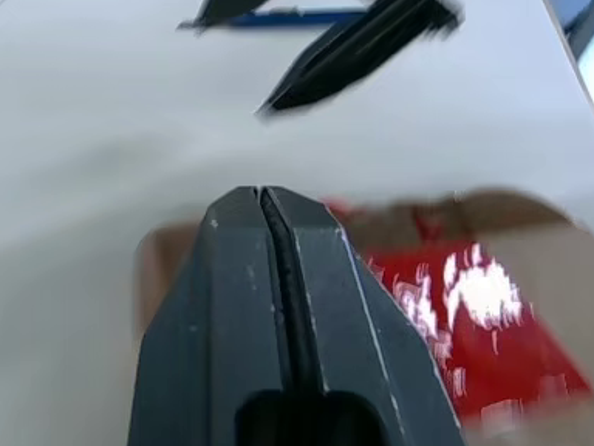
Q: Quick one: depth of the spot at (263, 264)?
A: ~6.9 centimetres
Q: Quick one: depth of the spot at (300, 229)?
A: ~7.6 centimetres
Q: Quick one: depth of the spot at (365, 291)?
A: ~6.9 centimetres
